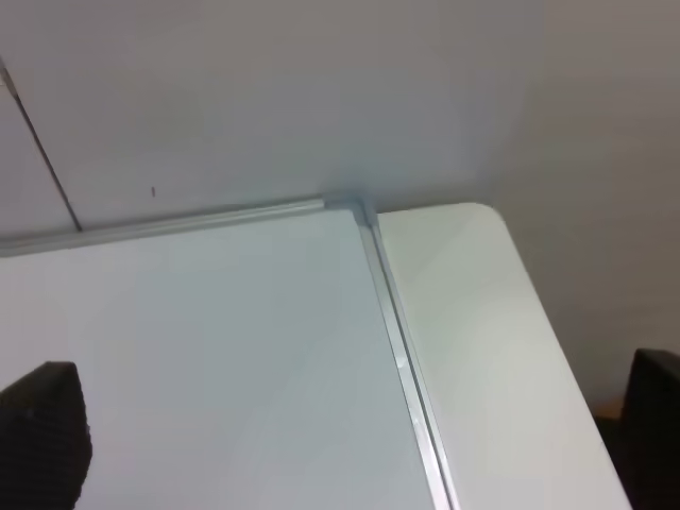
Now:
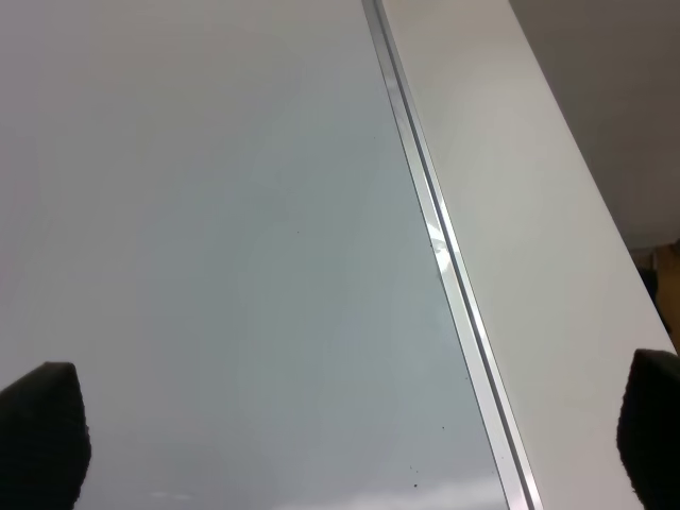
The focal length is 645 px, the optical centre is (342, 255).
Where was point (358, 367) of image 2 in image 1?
out of view
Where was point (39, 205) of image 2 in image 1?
out of view
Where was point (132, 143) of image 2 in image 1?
[112, 441]
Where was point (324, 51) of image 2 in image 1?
[316, 298]
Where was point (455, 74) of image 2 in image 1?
[454, 324]
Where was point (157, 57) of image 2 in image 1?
[141, 318]
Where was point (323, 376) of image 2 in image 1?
out of view
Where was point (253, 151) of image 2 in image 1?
[244, 442]
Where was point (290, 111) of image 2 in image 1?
[283, 382]
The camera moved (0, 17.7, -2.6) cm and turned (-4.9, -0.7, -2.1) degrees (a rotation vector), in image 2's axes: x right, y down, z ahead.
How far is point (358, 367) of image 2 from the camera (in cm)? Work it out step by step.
In image 1: out of view, so can't triangulate
Estimated depth ≈ 40.4 cm
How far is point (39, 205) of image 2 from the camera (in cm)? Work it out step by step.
In image 1: out of view, so can't triangulate
Estimated depth ≈ 47.5 cm
